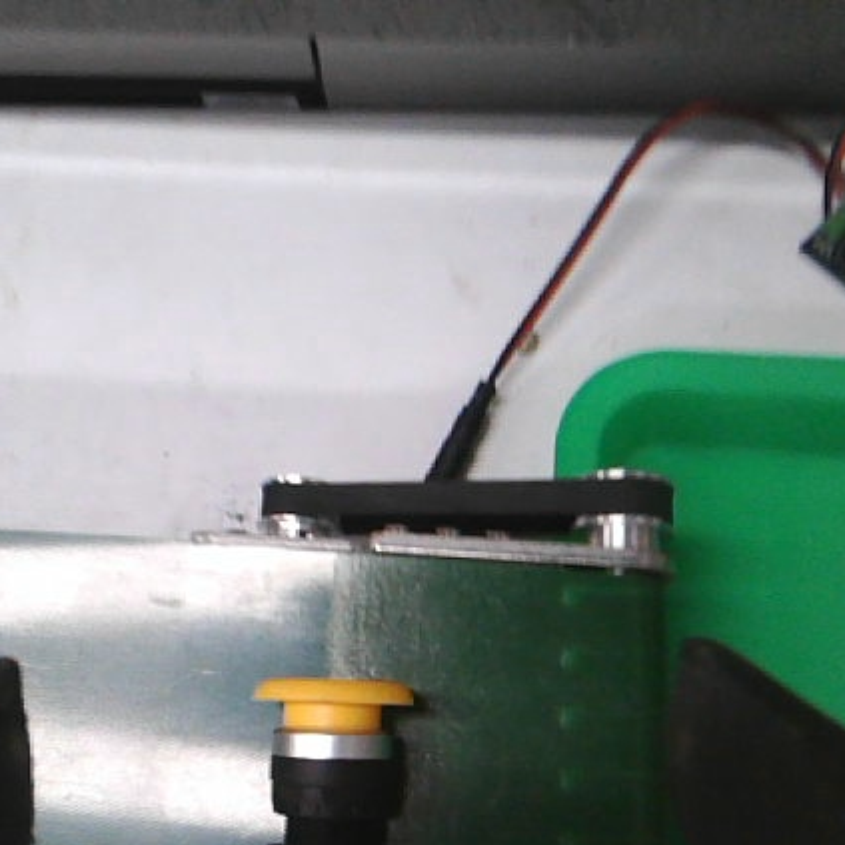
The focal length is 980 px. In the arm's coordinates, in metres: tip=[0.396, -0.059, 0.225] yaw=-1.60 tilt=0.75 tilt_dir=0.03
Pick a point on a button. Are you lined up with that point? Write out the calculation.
Button: at (332, 802)
Going straight down, the gripper lands at: (397, 793)
Offset right in the image ≈ -0.015 m
Offset up in the image ≈ -0.002 m
Image right, in the arm's axes = (cos(yaw), sin(yaw)) = (cos(-1.60), sin(-1.60)) = (-0.029, -1.000)
Image up, in the arm's axes = (-sin(yaw), cos(yaw)) = (1.000, -0.029)
Move = offset right * image right + offset up * image up = -0.015 * (-0.029, -1.000) + (-0.002) * (1.000, -0.029) = (-0.002, 0.015) m
New position = tip + move = (0.396, -0.059) + (-0.002, 0.015) = (0.394, -0.044) m
Length of the move = sqrt((-0.002)^2 + 0.015^2) = 0.015 m
Lined up (within 0.02 m)? 0.015 < 0.02, so yes
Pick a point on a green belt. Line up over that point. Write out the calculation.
Green belt: at (112, 662)
Going straight down, the gripper lands at: (397, 793)
Offset right in the image ≈ -0.074 m
Offset up in the image ≈ 0.034 m
Image right, in the arm's axes = (cos(yaw), sin(yaw)) = (cos(-1.60), sin(-1.60)) = (-0.029, -1.000)
Image up, in the arm's axes = (-sin(yaw), cos(yaw)) = (1.000, -0.029)
Move = offset right * image right + offset up * image up = -0.074 * (-0.029, -1.000) + 0.034 * (1.000, -0.029) = (0.036, 0.073) m
New position = tip + move = (0.396, -0.059) + (0.036, 0.073) = (0.432, 0.014) m
Length of the move = sqrt(0.036^2 + 0.073^2) = 0.081 m
Lined up already (within 0.02 m)? 0.081 >= 0.02, so no
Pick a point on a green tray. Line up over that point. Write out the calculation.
Green tray: at (790, 520)
Going straight down, the gripper lands at: (397, 793)
Offset right in the image ≈ 0.129 m
Offset up in the image ≈ 0.086 m
Image right, in the arm's axes = (cos(yaw), sin(yaw)) = (cos(-1.60), sin(-1.60)) = (-0.029, -1.000)
Image up, in the arm's axes = (-sin(yaw), cos(yaw)) = (1.000, -0.029)
Move = offset right * image right + offset up * image up = 0.129 * (-0.029, -1.000) + 0.086 * (1.000, -0.029) = (0.082, -0.131) m
New position = tip + move = (0.396, -0.059) + (0.082, -0.131) = (0.478, -0.190) m
Length of the move = sqrt(0.082^2 + (-0.131)^2) = 0.155 m
Lined up already (within 0.02 m)? 0.155 >= 0.02, so no
